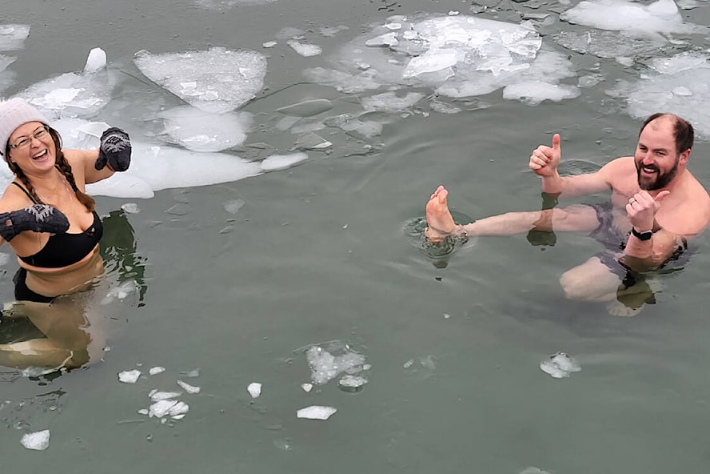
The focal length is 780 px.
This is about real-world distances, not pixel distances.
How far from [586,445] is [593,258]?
122 cm

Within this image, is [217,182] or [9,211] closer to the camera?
[9,211]

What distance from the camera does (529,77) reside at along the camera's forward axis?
19.5ft

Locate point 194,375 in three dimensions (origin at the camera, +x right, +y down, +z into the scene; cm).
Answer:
(-78, 67, 377)

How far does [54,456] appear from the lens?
11.1ft

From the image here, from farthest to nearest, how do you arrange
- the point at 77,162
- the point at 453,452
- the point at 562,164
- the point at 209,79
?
the point at 209,79
the point at 562,164
the point at 77,162
the point at 453,452

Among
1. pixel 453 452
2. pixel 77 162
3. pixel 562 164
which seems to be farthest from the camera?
pixel 562 164

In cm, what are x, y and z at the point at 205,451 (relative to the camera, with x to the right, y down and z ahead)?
(-65, 94, 340)

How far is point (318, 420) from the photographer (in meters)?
3.51

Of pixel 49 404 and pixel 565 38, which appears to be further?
pixel 565 38

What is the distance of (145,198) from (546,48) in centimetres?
341

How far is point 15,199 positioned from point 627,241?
316 centimetres

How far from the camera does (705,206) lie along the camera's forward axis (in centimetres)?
425

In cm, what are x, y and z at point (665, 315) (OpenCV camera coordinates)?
(157, 40, 398)

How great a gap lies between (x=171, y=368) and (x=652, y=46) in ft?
15.1

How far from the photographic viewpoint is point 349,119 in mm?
5570

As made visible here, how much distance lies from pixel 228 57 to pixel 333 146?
5.47 feet

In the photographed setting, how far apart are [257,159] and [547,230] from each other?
195 centimetres

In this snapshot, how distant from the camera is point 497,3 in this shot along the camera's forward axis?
6998mm

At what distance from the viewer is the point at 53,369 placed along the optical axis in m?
3.80

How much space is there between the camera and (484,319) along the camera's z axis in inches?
158

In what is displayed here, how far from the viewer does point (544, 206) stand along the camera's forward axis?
4.73 m

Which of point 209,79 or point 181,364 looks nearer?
point 181,364
